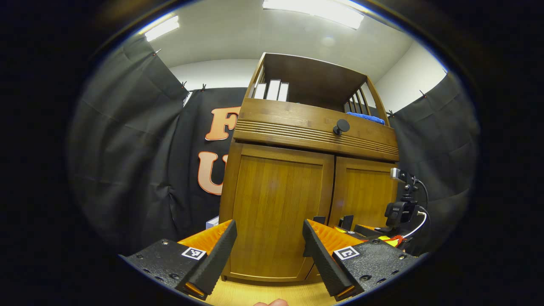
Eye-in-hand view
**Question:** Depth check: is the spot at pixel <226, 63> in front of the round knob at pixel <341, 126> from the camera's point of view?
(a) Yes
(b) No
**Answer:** b

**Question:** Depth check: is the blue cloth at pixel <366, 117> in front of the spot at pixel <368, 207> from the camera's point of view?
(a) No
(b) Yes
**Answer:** a

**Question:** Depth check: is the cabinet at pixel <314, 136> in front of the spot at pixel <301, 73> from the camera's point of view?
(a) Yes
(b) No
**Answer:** a

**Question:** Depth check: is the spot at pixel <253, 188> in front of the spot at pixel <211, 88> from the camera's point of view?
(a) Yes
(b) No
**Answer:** a

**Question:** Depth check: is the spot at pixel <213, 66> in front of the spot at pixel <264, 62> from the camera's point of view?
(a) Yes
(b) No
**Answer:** b

